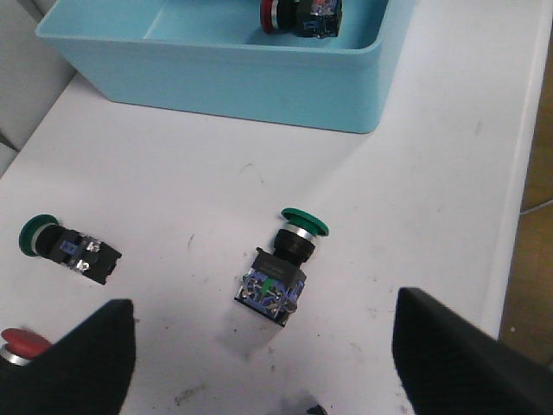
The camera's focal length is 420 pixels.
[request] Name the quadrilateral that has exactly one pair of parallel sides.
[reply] A trapezoid (trapezium)
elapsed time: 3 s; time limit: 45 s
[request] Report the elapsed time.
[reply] The elapsed time is 3 s.
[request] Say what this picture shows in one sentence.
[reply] A gripper is held over a white table scattered with push-button switches, near a light blue bin.
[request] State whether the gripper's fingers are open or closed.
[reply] Open
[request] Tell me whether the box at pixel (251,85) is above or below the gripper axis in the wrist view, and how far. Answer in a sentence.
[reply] The up/down move of the end effector in its own frame that lines it up with the box at pixel (251,85) is 32 millimeters up.
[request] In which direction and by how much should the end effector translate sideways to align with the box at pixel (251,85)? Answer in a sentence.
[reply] With respect to the gripper tips, the lateral displacement of the box at pixel (251,85) is 16 millimeters to the left.
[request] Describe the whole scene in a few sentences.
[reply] A worn white tabletop holds several push-button switches with green or red caps and black bodies, and a light blue plastic bin at the top has another one inside. Two dark, blurry gripper fingers reach in from the bottom edge. A strip of brown floor shows along the right side.
